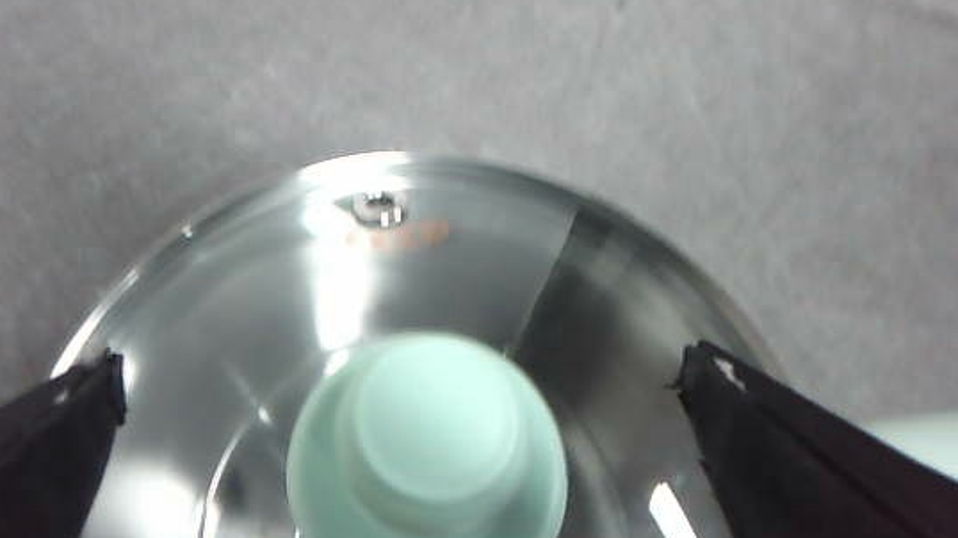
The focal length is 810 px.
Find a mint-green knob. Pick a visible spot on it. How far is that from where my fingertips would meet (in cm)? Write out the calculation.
Where the fingertips would meet: pixel (411, 371), depth ≈ 12.3 cm
Mint-green knob: pixel (430, 465), depth ≈ 12.5 cm
Forward = object depth - fingertip depth = 12.5 - 12.3 = 0.2 cm
Right of the fingertips ≈ 0.3 cm
Down from the fingertips ≈ 1.5 cm
Straight-line distance = sqrt(forward^2 + right^2 + down^2) = sqrt(0.2^2 + 0.3^2 + 1.5^2) = 1.5 cm
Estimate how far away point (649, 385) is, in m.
0.182
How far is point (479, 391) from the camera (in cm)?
13.0
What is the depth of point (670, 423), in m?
0.177
